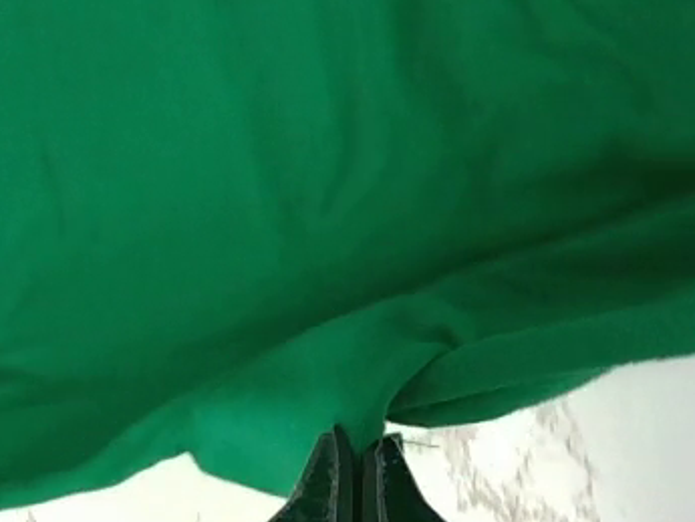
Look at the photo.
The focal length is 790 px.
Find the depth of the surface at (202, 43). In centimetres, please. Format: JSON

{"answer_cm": 28.1}

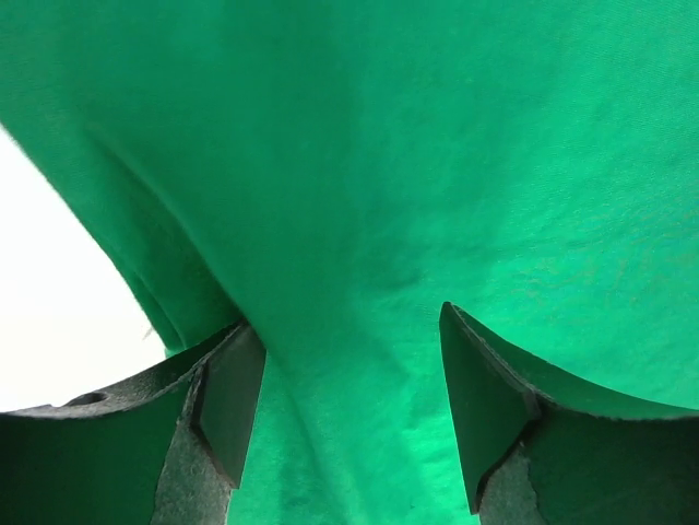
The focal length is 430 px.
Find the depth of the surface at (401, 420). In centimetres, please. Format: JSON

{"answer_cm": 18.5}

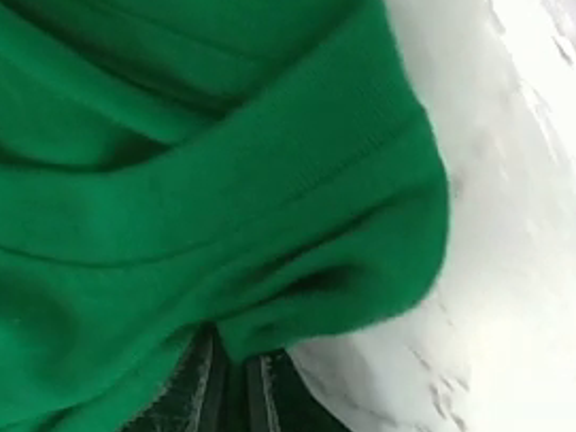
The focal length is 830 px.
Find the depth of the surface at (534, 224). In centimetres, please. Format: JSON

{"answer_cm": 15.1}

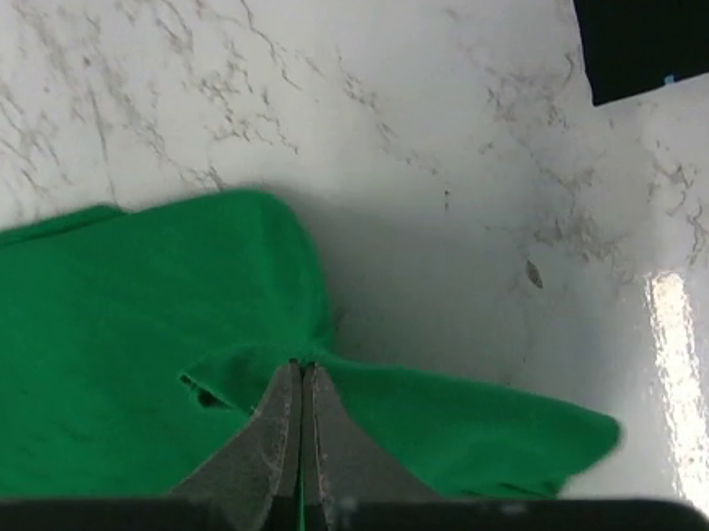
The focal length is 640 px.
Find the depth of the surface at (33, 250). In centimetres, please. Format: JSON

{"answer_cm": 40.4}

